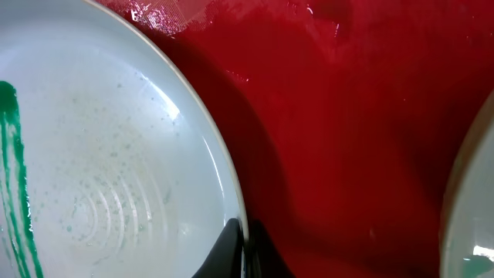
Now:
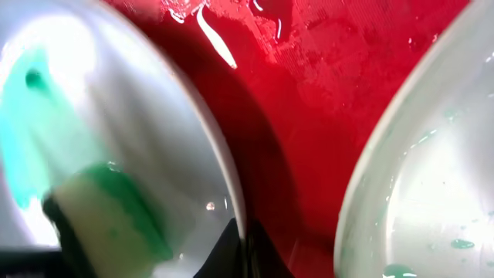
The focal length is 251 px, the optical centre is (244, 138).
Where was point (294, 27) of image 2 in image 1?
[355, 28]
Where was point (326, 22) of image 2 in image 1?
[387, 23]
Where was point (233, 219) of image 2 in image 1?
on the gripper
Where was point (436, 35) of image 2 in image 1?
[493, 31]
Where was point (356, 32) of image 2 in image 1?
[417, 31]
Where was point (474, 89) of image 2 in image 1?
out of view
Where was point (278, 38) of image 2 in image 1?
[338, 40]
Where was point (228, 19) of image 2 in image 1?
[286, 22]
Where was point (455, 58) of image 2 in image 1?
out of view
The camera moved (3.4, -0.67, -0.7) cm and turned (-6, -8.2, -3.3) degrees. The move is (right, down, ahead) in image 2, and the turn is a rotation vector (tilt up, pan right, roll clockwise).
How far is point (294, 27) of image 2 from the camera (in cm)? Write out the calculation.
In image 1: (355, 28)
Lens distortion: small
Without the rotation = (355, 28) rotated by (6, 8.2, 3.3) degrees = (417, -7)
Parallax in x = 417 - 294 = 123 px
Pixels from centre = 417 - 244 = 173 px
Depth = (focal length * move right - pixels from centre * move ahead) / parallax = (251 * 3.4 - 173 * (-0.7)) / 123 = (853.4 - (-121.1)) / 123 = 974.5 / 123 = 7.9 cm
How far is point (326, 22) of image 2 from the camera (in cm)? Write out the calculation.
In image 1: (387, 23)
Lens distortion: small
Without the rotation = (387, 23) rotated by (6, 8.2, 3.3) degrees = (459, -14)
Parallax in x = 459 - 326 = 133 px
Pixels from centre = 459 - 244 = 215 px
Depth = (focal length * move right - pixels from centre * move ahead) / parallax = (251 * 3.4 - 215 * (-0.7)) / 133 = (853.4 - (-150.5)) / 133 = 1003.9 / 133 = 7.5 cm
